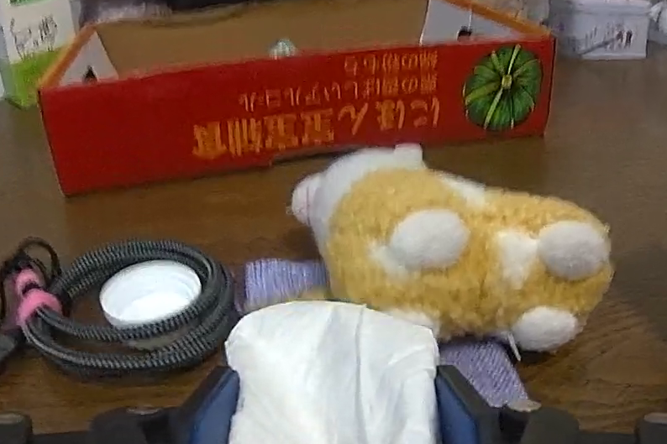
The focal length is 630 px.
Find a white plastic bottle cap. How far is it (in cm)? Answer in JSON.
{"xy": [140, 294], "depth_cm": 24.2}
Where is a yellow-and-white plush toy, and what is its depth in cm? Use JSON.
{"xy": [454, 255], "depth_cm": 19.6}
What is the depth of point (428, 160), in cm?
38.4
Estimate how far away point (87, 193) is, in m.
0.363
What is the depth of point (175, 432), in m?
0.101
